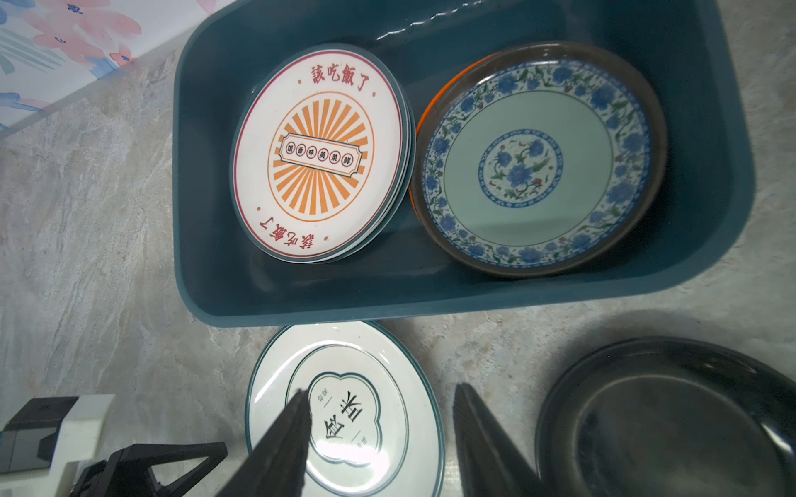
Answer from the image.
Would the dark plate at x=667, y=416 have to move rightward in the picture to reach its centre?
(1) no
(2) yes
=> 1
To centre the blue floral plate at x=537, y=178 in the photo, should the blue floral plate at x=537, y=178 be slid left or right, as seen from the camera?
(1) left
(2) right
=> 1
